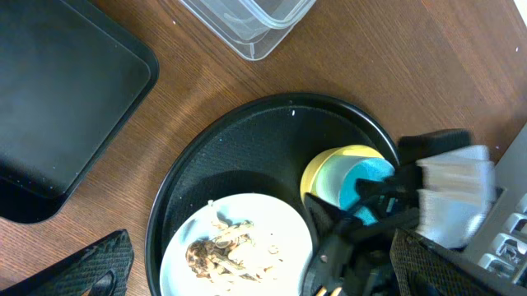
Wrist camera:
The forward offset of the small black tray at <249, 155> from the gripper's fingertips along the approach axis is 8.5 in.
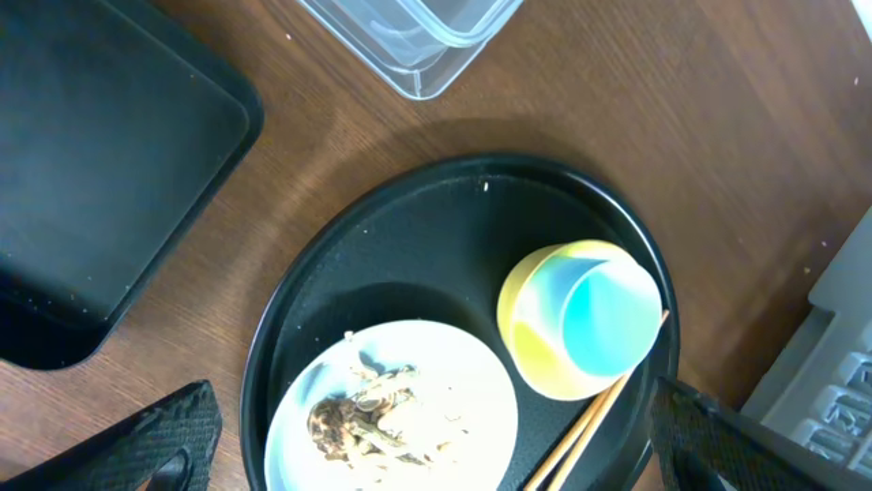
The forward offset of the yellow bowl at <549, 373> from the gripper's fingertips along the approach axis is 6.5 in.
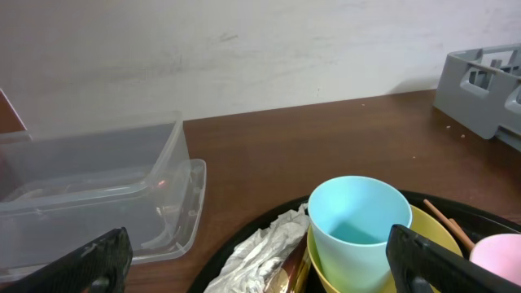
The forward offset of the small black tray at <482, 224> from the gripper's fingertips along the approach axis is 5.4 in.
